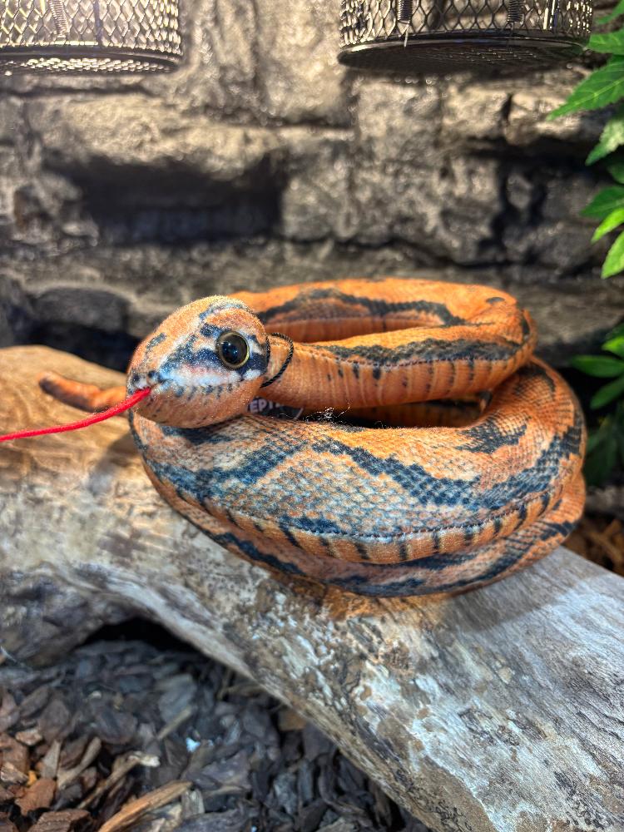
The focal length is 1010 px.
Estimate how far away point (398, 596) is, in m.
0.58
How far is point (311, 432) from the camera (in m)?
0.53
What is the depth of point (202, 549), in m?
0.62
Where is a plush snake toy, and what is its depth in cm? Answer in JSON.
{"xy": [376, 436], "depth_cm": 53.6}
